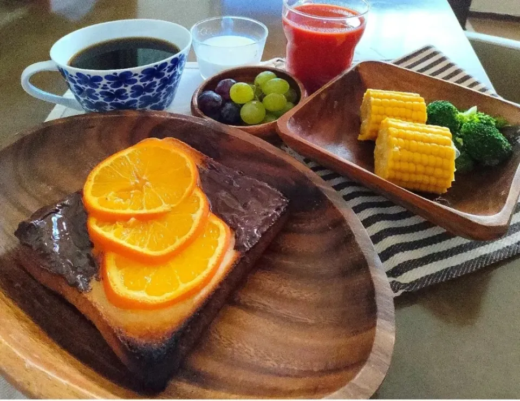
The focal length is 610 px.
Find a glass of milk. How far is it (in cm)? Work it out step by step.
Pixel: (227, 43)
Opposite edges: (194, 50), (266, 34)
Size in the image = √((266 - 194)² + (50 - 34)²) = 74 px
Actual size ≈ 6.6 cm
Depth = focal length · actual size / size in the image = 610 · 6.6 / 74 = 54.4 cm
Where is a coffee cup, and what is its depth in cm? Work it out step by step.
Pixel: (116, 81)
Opposite edges: (21, 83), (186, 58)
Size in the image = √((186 - 21)² + (83 - 58)²) = 167 px
Actual size ≈ 12.1 cm
Depth = focal length · actual size / size in the image = 610 · 12.1 / 167 = 44.2 cm
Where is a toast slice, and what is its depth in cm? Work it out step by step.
Pixel: (177, 320)
Opposite edges: (60, 294), (281, 227)
Size in the image = √((281 - 60)² + (294 - 227)²) = 231 px
Actual size ≈ 13.4 cm
Depth = focal length · actual size / size in the image = 610 · 13.4 / 231 = 35.4 cm
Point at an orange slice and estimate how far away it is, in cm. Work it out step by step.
Pixel: (167, 274)
Opposite edges: (107, 295), (229, 242)
Size in the image = √((229 - 107)² + (295 - 242)²) = 133 px
Actual size ≈ 7.5 cm
Depth = focal length · actual size / size in the image = 610 · 7.5 / 133 = 34.4 cm
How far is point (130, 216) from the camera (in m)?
0.360
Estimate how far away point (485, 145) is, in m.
0.426
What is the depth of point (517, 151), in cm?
42.9
